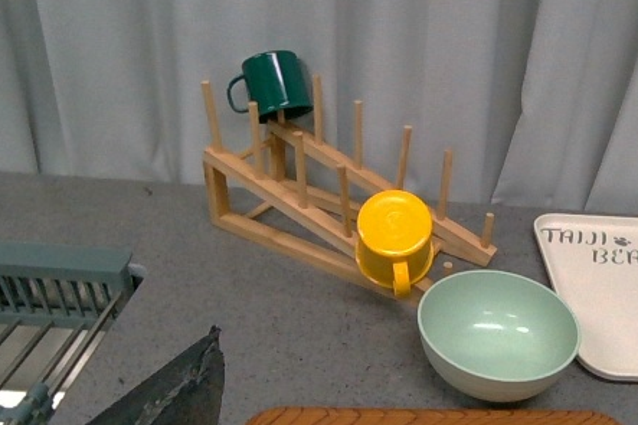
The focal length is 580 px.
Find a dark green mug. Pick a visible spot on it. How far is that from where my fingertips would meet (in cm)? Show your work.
Where the fingertips would meet: at (463, 356), depth ~ 10.2 cm
Dark green mug: at (272, 84), depth ~ 65.9 cm
Forward = object depth - fingertip depth = 65.9 - 10.2 = 55.7 cm
Right of the fingertips ~ -16.2 cm
Down from the fingertips ~ -21.1 cm
Total distance = sqrt(forward**2 + right**2 + down**2) = sqrt(55.7**2 + (-16.2)**2 + (-21.1)**2) = 61.7 cm
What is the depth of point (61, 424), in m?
0.441
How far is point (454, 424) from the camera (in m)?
0.444
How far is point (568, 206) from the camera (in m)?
0.778
